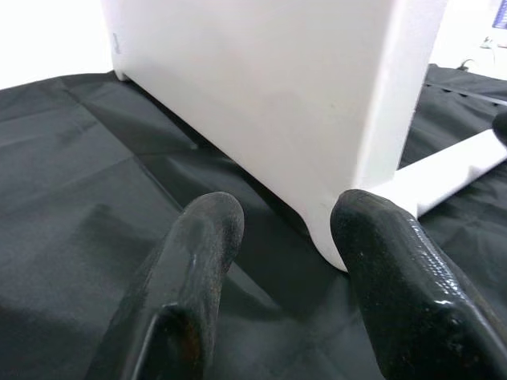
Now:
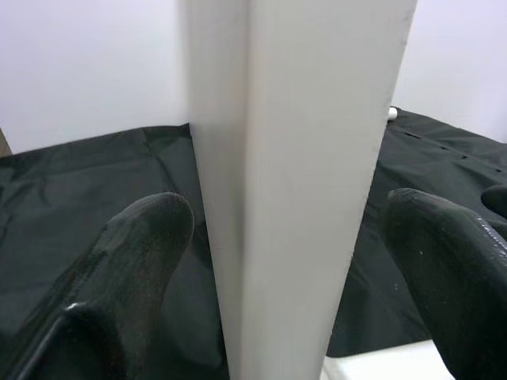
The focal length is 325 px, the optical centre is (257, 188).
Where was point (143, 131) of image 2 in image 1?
[62, 79]
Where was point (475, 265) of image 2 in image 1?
on the gripper
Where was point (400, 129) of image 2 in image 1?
hidden
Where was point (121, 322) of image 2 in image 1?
on the gripper
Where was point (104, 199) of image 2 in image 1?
[24, 146]
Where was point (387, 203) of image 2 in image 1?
on the gripper
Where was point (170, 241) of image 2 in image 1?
on the gripper
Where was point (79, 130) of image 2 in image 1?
out of view
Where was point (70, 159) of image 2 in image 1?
out of view
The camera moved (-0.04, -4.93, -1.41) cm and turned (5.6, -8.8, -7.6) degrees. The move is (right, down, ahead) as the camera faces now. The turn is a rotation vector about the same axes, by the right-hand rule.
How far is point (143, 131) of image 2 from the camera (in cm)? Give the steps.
Match in image 1: (62, 79)
Lens distortion: small
Corrected for the turn = (62, 79) rotated by (-5.6, 8.8, 7.6) degrees = (141, 101)
Disparity in y = 101 - 131 = -30 px
Pixels from centre = 101 - 188 = -87 px
Depth = (focal length * move down - pixels from centre * move ahead) / disparity = (325 * (-4.93) - (-87) * (-1.41)) / (-30) = (-1602.25 - 122.67) / (-30) = -1724.92 / (-30) = 57.5 cm
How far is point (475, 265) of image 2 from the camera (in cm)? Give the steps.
Match in image 1: it moves with the camera, so can't triangulate
Depth ~ 6.0 cm
